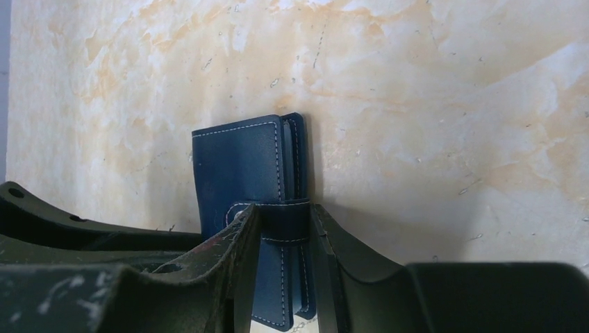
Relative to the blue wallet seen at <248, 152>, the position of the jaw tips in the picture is lower.
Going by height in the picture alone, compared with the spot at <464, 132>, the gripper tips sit lower.
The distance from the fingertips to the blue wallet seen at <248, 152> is 4 cm.
